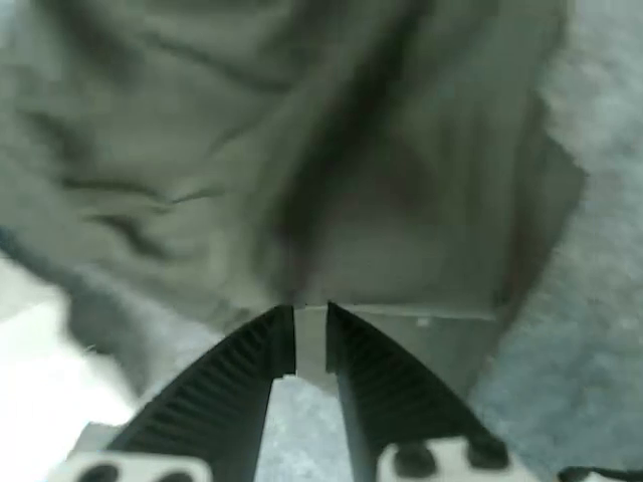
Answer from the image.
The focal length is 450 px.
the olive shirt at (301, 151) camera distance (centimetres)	16.8
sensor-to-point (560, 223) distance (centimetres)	15.7
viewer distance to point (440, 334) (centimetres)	17.0
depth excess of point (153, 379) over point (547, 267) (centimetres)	3.7
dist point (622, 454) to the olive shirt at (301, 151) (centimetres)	16.4
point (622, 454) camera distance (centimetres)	16.7
